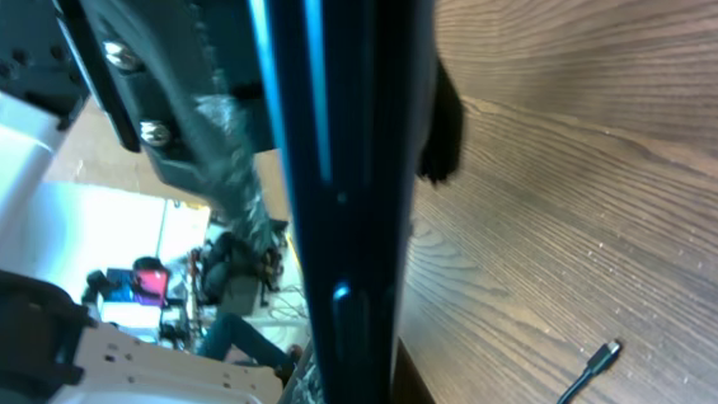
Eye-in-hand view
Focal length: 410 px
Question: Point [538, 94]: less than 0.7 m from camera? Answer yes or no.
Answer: Yes

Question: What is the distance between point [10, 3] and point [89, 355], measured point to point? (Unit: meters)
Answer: About 0.253 m apart.

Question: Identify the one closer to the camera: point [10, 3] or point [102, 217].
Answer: Should be point [10, 3].

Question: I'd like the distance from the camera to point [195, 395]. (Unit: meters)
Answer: Approximately 0.353 m.

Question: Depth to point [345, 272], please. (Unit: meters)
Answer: Depth: 0.059 m.

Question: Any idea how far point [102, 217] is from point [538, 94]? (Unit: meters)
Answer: Around 3.873 m, point to point.

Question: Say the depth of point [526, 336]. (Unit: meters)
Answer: Close to 0.350 m.

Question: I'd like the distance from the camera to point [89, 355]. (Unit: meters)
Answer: About 0.310 m.

